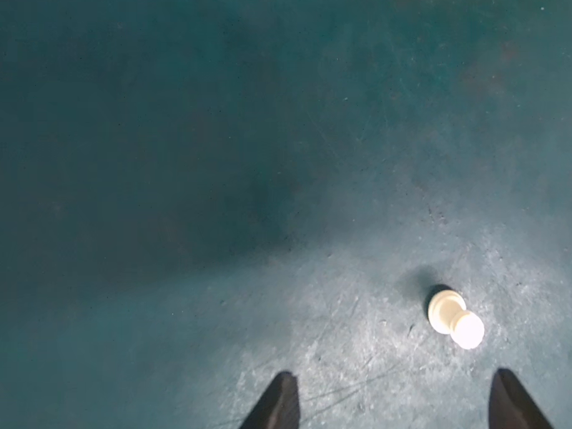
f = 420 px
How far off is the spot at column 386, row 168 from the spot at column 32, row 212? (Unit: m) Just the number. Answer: 0.130
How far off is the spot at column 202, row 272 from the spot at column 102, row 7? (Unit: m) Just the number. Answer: 0.099
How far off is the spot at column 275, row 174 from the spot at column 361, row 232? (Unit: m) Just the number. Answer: 0.042
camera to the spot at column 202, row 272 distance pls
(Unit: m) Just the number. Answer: 0.178
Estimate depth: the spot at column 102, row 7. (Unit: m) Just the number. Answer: 0.170
